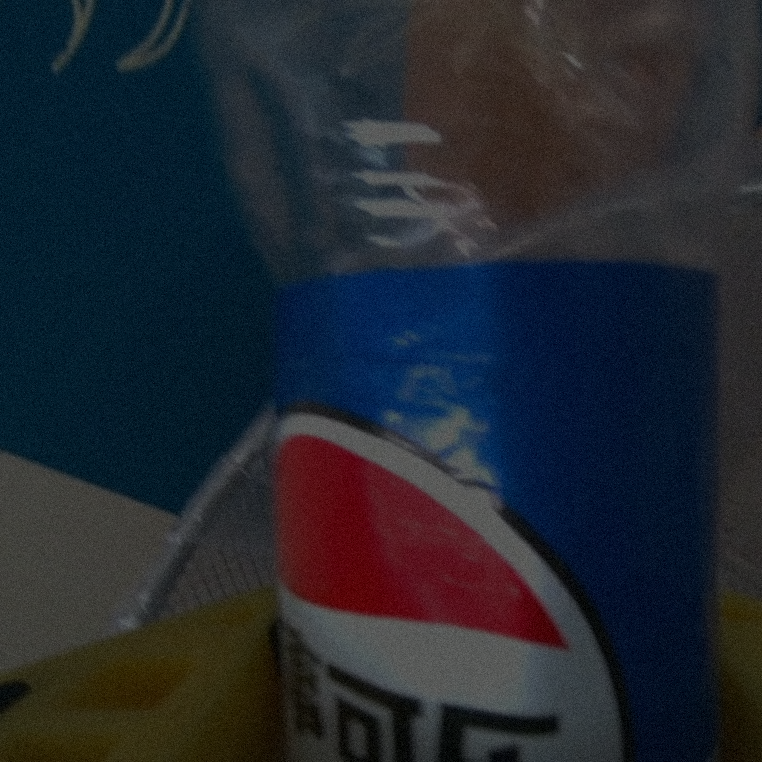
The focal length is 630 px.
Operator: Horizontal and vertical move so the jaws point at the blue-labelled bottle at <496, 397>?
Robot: Right by 0.001 metres; up by 0.046 metres
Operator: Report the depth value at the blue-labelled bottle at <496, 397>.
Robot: 0.056 metres
